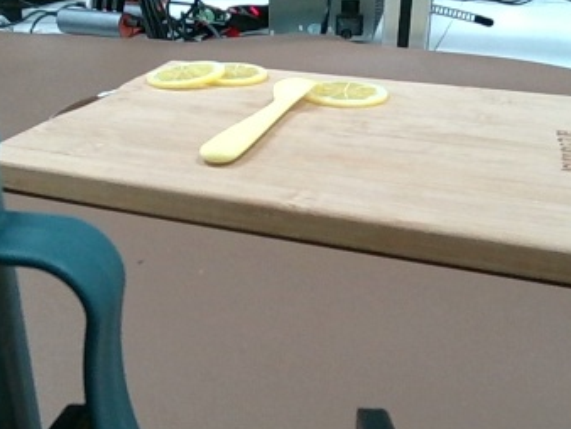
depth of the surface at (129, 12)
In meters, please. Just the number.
0.787

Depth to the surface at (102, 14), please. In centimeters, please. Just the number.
77.5

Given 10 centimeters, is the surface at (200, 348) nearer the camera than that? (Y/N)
N

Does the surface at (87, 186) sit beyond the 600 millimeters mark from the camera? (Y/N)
N

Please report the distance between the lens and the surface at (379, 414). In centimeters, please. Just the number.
15.2

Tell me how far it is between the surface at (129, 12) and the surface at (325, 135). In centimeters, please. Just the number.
49.7

